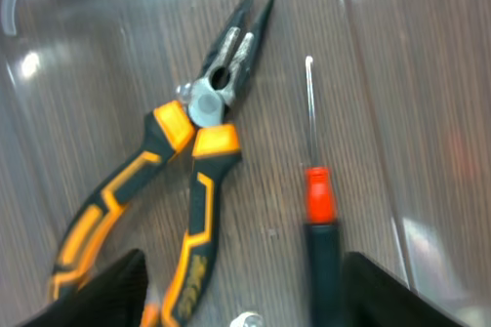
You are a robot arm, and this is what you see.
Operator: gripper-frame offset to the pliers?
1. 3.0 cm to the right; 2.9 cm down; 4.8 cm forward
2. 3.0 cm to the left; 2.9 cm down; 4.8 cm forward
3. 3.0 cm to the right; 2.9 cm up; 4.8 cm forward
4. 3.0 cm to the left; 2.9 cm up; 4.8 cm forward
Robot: 4
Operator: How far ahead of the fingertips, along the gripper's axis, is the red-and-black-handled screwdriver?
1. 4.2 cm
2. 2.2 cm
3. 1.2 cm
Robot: 1
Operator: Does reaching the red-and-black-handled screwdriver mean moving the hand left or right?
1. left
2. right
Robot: 2
